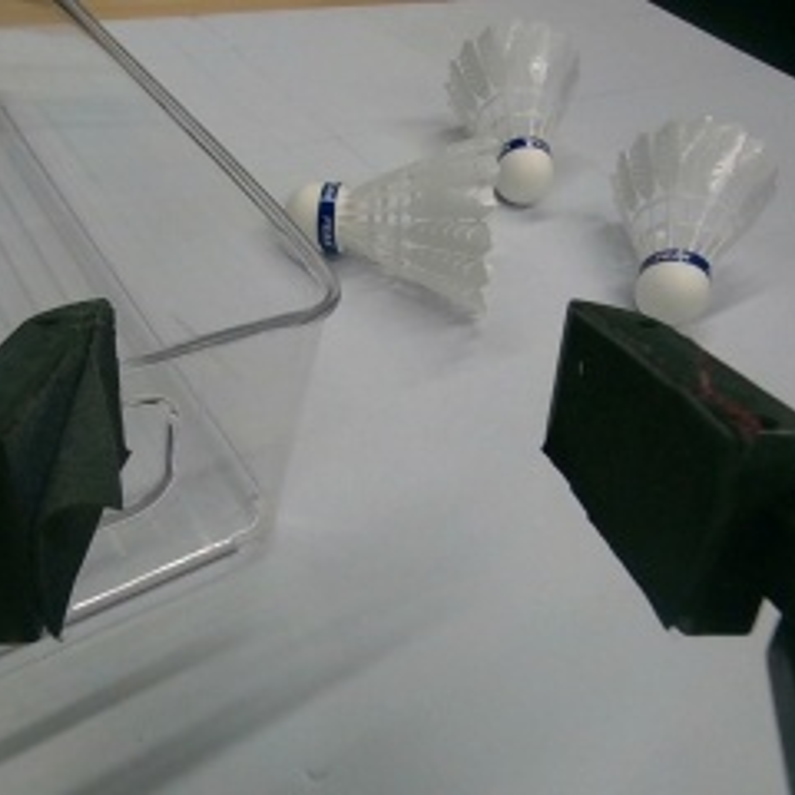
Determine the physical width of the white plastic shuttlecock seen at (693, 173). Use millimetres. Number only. 55
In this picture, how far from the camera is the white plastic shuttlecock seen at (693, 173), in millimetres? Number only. 277
